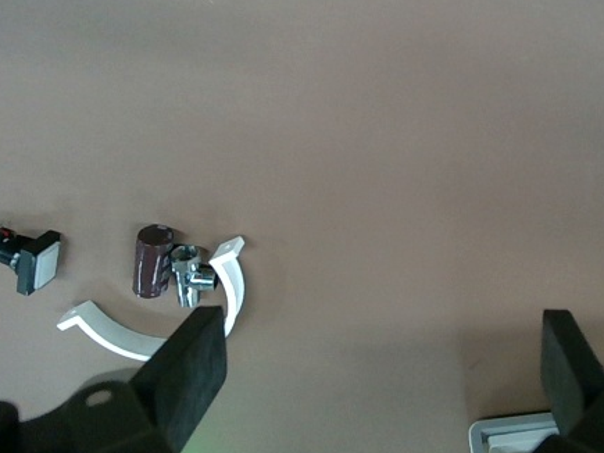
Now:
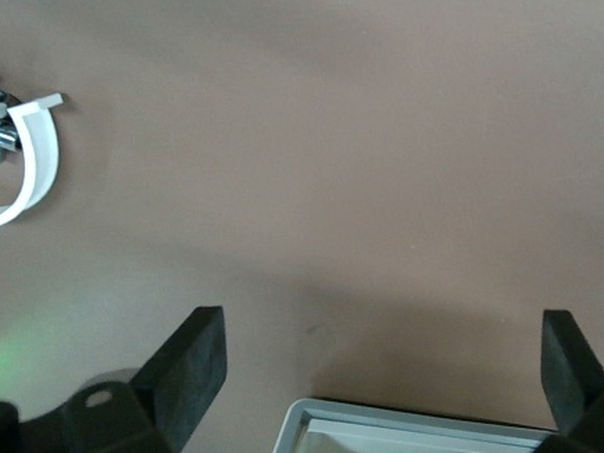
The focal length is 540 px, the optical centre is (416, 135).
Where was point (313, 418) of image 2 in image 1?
[490, 436]
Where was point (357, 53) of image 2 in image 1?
[482, 148]
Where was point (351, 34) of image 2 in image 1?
[475, 135]
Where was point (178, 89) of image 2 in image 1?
[339, 209]
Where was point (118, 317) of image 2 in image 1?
[309, 398]
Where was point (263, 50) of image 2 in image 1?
[405, 164]
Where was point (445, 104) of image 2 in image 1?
[557, 169]
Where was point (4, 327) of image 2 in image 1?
[212, 430]
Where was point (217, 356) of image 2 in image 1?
on the gripper
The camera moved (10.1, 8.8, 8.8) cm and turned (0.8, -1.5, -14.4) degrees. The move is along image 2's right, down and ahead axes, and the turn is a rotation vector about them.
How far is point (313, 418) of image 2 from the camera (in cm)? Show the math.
Same point in image 1: (490, 436)
Lens distortion: small
Without the rotation = (490, 436) rotated by (-0.8, 1.5, 14.4) degrees = (426, 457)
Shift in x = 426 - 313 = 113 px
Pixels from centre = 426 - 416 = 10 px
Depth = (focal length × move right - pixels from centre × move ahead) / shift = (540 × 10.1 - 10 × 8.8) / 113 = (5454 - 88) / 113 = 5366 / 113 = 47.5 cm
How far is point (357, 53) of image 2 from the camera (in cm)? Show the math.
Same point in image 1: (482, 148)
Lens distortion: small
Without the rotation = (482, 148) rotated by (-0.8, 1.5, 14.4) degrees = (490, 173)
Shift in x = 490 - 357 = 133 px
Pixels from centre = 490 - 416 = 74 px
Depth = (focal length × move right - pixels from centre × move ahead) / shift = (540 × 10.1 - 74 × 8.8) / 133 = (5454 - 651.2) / 133 = 4802.8 / 133 = 36.1 cm
